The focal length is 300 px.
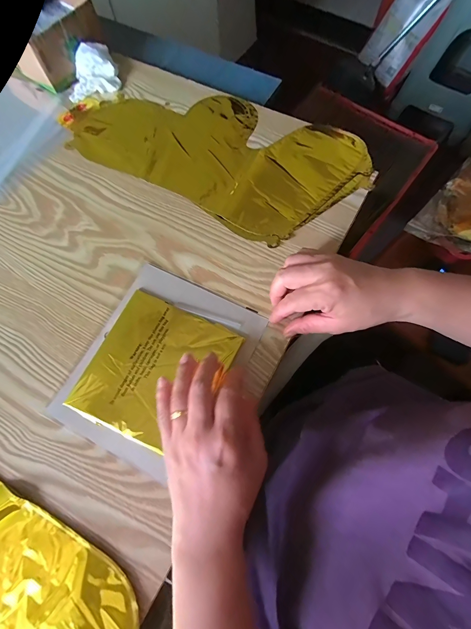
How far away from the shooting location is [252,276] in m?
0.356

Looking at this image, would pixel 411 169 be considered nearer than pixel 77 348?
No

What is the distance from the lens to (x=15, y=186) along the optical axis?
1.375 ft

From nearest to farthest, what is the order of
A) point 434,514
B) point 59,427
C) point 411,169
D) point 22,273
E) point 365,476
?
point 434,514 → point 365,476 → point 59,427 → point 22,273 → point 411,169

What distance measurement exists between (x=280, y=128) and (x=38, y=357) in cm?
44.1

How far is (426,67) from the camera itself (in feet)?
4.407

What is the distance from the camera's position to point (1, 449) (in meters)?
0.300

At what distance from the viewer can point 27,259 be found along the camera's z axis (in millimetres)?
377

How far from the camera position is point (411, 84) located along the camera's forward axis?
1.432 m

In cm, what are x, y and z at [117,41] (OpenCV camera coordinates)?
(-20.5, -47.3, 51.8)

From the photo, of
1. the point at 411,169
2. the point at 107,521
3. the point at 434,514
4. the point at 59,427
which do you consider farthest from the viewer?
the point at 411,169

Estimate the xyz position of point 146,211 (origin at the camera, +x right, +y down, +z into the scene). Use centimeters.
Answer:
(-11.9, -13.8, 39.7)

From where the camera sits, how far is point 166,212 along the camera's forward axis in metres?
0.394

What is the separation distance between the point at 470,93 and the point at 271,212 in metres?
1.656

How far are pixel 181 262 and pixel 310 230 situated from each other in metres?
0.165

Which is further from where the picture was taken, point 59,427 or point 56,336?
point 56,336

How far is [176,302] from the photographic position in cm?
34.2

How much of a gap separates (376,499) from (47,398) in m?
0.323

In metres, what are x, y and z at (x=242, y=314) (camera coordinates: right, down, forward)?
(0.007, 0.000, 0.337)

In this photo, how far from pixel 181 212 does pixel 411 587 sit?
1.321 feet

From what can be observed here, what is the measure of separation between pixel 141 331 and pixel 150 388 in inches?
2.52

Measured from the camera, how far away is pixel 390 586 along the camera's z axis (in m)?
0.172

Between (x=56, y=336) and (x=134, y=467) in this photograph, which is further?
(x=56, y=336)
